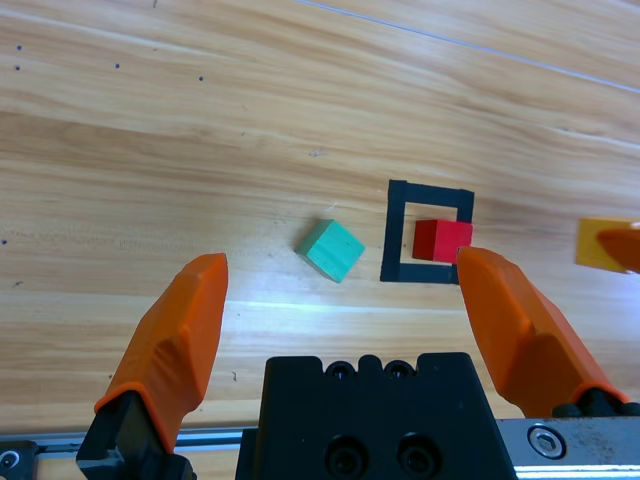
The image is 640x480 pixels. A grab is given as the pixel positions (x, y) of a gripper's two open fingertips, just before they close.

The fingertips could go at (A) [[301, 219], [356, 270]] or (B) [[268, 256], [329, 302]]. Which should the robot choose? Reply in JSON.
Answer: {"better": "A", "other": "slips"}

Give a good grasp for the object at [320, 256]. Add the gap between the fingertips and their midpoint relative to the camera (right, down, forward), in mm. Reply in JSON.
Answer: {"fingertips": [[297, 270], [354, 229]], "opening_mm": 67, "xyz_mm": [7, 6, 370]}

